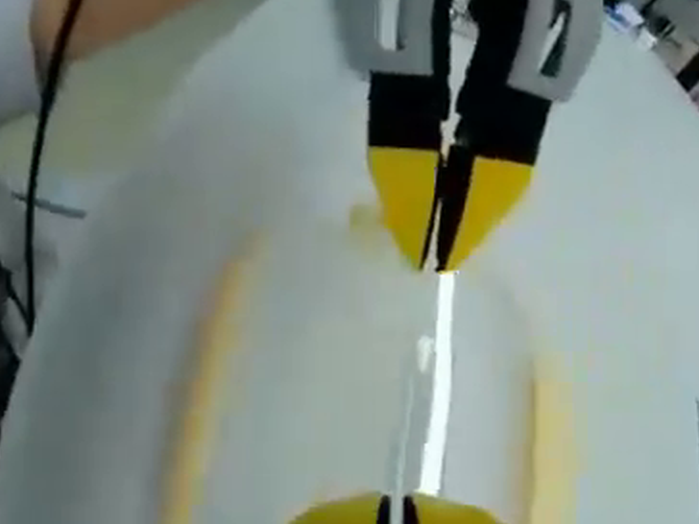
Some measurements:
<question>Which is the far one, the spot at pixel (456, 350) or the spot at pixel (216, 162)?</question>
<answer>the spot at pixel (216, 162)</answer>
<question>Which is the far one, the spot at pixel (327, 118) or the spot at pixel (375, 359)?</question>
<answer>the spot at pixel (327, 118)</answer>
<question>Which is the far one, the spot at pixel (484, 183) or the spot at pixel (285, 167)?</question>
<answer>the spot at pixel (285, 167)</answer>
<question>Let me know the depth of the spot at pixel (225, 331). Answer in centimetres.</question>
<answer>22.3 centimeters</answer>
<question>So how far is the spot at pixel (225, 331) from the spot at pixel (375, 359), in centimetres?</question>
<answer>9.0 centimeters</answer>
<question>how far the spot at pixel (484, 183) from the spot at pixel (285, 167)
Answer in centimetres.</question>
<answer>20.8 centimeters</answer>
